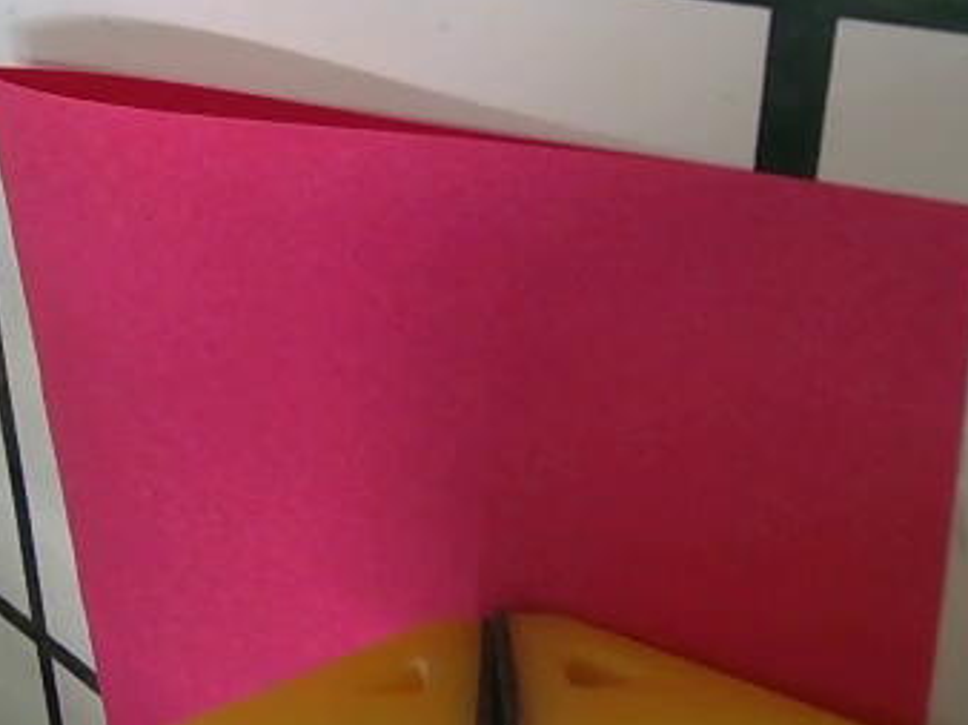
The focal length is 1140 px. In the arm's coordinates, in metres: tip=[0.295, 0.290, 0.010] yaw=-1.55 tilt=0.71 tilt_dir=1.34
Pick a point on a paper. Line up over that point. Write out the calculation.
Paper: pixel (479, 359)
Going straight down, the gripper lands at: (511, 666)
Gap right in the image ≈ 0.000 m
Gap up in the image ≈ 0.028 m
Image right, in the arm's axes = (cos(yaw), sin(yaw)) = (cos(-1.55), sin(-1.55)) = (0.021, -1.000)
Image up, in the arm's axes = (-sin(yaw), cos(yaw)) = (1.000, 0.021)
Move = gap right * image right + gap up * image up = 0.000 * (0.021, -1.000) + 0.028 * (1.000, 0.021) = (0.028, 0.001) m
Target = tip + move = (0.295, 0.290) + (0.028, 0.001) = (0.323, 0.291) m
Length of the move = sqrt(0.028^2 + 0.001^2) = 0.028 m
Lined up before moving (within 0.02 m)? 0.028 >= 0.02, so no
